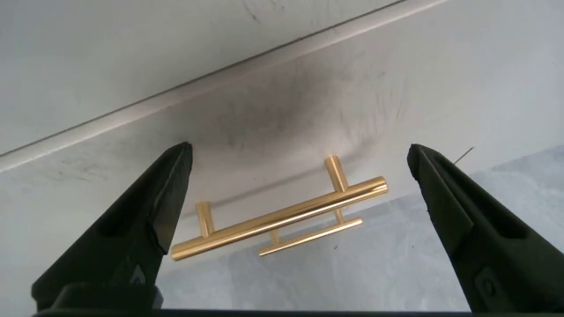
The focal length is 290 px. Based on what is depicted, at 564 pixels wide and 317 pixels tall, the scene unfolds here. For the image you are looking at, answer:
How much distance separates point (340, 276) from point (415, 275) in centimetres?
14.9

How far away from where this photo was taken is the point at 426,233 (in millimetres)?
599

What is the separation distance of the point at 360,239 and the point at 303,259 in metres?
0.13

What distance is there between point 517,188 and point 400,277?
12.20 inches

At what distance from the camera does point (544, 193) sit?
585mm

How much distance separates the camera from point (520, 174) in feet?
1.99

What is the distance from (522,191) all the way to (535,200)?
2.7 centimetres

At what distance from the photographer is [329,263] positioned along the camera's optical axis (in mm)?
619

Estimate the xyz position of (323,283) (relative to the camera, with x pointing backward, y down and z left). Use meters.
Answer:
(-0.607, 0.265, -0.090)

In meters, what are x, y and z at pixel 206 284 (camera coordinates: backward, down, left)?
(-0.658, 0.289, 0.171)

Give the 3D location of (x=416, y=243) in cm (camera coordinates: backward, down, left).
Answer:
(-59.7, 17.6, -28.1)

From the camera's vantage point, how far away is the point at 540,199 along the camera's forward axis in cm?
58.2

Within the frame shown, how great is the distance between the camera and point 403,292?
1.873 feet

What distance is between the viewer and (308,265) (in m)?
0.63

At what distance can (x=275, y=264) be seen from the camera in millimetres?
641

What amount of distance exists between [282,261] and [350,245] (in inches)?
6.02

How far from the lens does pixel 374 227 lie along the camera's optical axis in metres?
0.62

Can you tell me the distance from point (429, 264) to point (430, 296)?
59 millimetres
